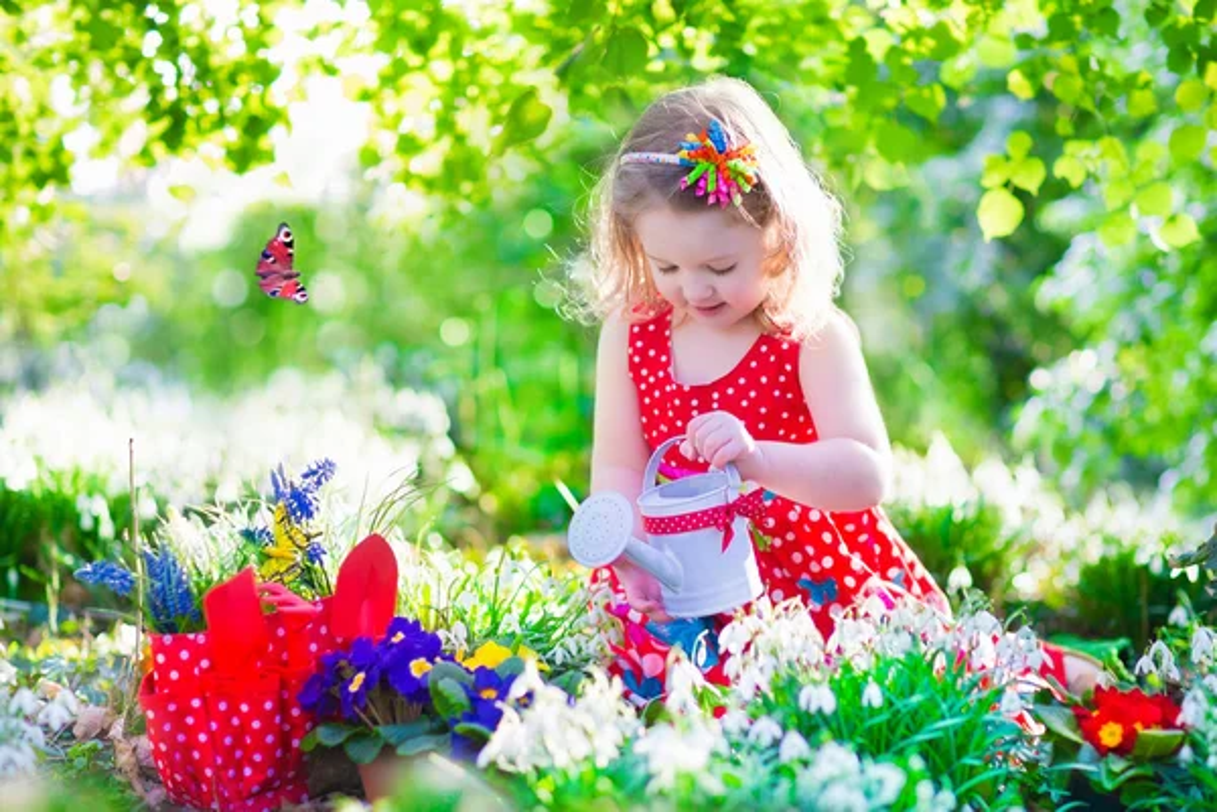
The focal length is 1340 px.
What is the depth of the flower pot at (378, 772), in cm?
210.7
